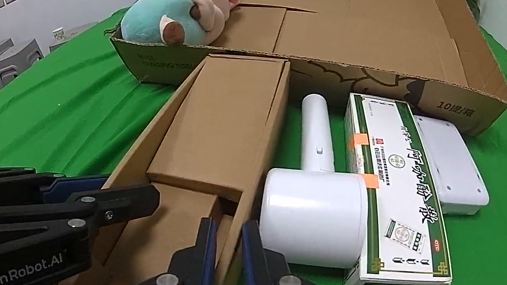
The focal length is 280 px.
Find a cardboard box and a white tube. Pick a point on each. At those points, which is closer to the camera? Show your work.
Cardboard box: at (403, 264), depth ≈ 12.0 cm
White tube: at (316, 156), depth ≈ 18.1 cm
Compare the depths: 12.0 < 18.1
Closer to the camera: cardboard box
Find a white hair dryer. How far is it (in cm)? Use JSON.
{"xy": [313, 208], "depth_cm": 14.0}
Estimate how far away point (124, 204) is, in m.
0.138
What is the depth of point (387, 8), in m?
0.349
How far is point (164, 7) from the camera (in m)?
0.267
